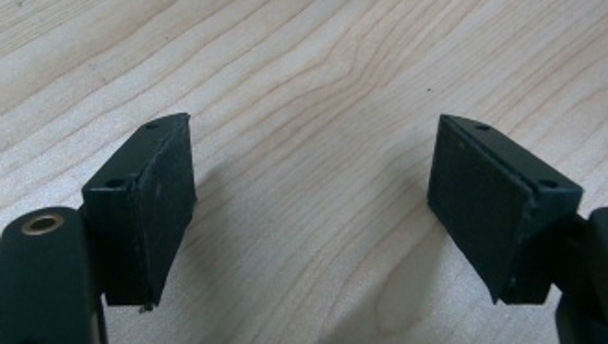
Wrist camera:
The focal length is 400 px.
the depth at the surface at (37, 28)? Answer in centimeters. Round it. 12 centimeters
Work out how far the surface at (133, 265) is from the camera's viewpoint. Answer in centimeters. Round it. 7 centimeters
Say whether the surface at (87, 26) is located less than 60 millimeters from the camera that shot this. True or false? False
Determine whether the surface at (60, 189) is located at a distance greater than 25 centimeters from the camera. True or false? False
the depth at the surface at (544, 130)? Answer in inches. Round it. 5 inches
